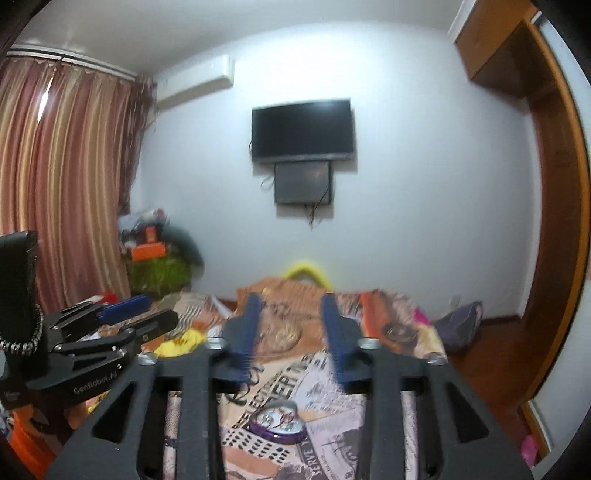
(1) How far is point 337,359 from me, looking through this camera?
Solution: Looks like 73 mm.
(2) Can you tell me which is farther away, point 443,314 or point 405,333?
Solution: It would be point 443,314.
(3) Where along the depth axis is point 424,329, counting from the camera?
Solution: It's about 700 mm away.
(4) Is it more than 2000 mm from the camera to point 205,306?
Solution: Nope
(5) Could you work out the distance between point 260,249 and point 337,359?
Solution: The distance is about 1712 mm.
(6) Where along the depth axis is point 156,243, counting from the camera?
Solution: I'd say 1530 mm.
